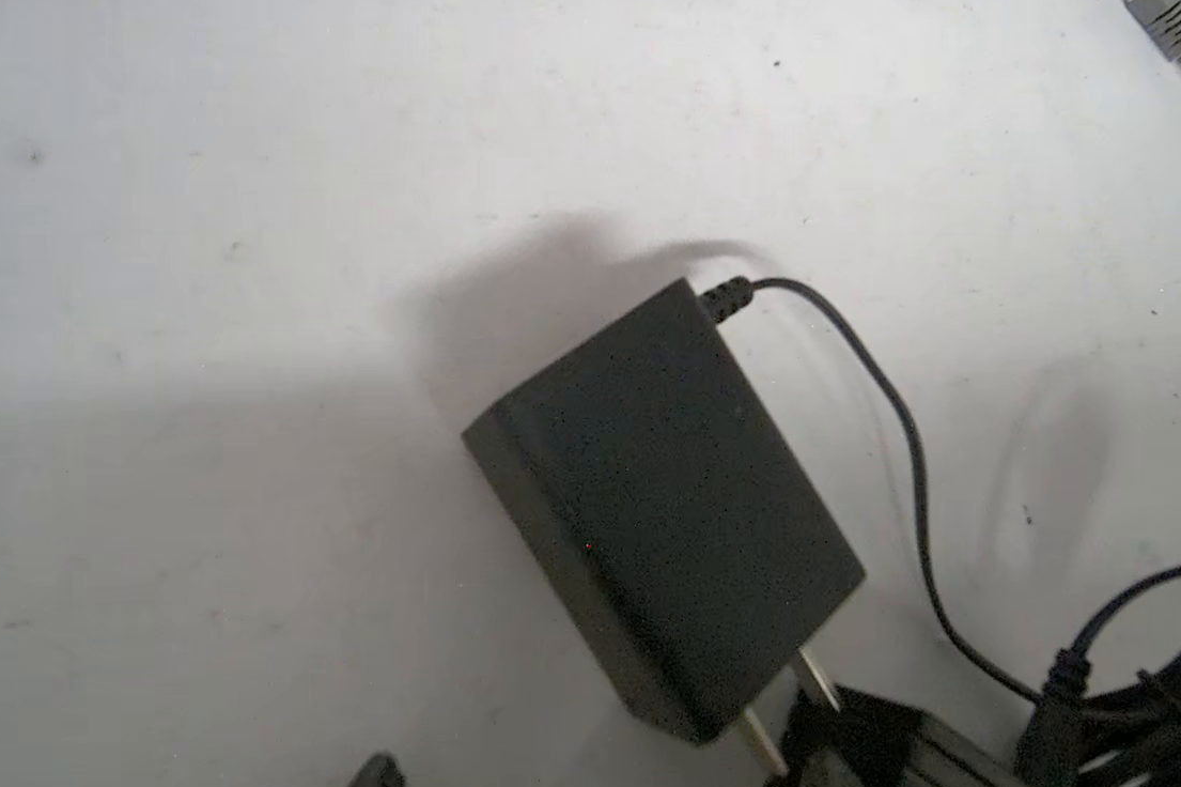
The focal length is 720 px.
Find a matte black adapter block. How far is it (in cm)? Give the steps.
Location: (652, 487)
Edges: (571, 352), (770, 678)
Size in pixels = sqrt((770 - 571)**2 + (678 - 352)**2) = 382 px
Physical size ~ 4.8 cm
Distance from the camera = focal length * physical size / size in pixels = 720 * 4.8 / 382 = 9.0 cm
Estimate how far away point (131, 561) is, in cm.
9.3
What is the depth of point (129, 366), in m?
0.097
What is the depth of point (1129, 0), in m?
0.201
